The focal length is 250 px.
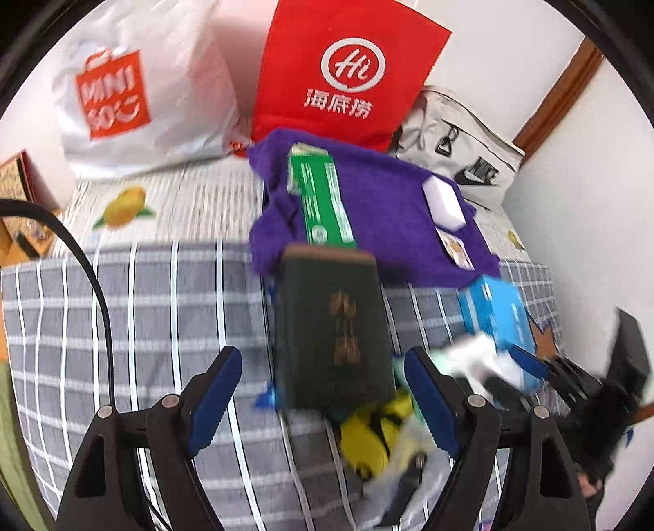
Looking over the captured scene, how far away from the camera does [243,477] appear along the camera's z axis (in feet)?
0.478

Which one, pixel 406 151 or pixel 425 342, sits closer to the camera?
pixel 425 342

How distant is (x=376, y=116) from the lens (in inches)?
12.08

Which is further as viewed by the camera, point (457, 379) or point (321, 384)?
point (457, 379)

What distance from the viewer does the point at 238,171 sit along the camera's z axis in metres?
0.288

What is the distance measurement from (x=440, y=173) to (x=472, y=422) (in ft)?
1.442

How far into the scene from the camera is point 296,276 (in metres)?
0.175

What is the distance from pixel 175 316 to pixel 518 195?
2.879 ft

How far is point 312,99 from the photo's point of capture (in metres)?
0.272

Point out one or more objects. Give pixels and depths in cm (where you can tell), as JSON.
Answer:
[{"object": "red paper bag", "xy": [351, 73], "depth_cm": 23.9}, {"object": "white sponge", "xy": [443, 200], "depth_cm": 33.4}, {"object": "blue tissue pack", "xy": [495, 319], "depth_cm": 23.6}, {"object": "grey checked bedcover", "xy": [122, 319], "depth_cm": 16.5}, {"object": "green packet", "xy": [324, 204], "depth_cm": 27.1}, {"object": "white plastic bag", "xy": [135, 90]}]

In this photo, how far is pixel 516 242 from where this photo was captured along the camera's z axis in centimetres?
46.9

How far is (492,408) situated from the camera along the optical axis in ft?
0.201

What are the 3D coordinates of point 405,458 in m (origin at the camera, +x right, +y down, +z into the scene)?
(0.069, 0.147, 0.166)

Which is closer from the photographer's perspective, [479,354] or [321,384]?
[321,384]

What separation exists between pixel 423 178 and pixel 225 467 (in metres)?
0.465

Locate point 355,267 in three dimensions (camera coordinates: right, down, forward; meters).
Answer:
(0.025, -0.012, 0.194)

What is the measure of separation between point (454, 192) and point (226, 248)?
363mm

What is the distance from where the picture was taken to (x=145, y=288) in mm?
180
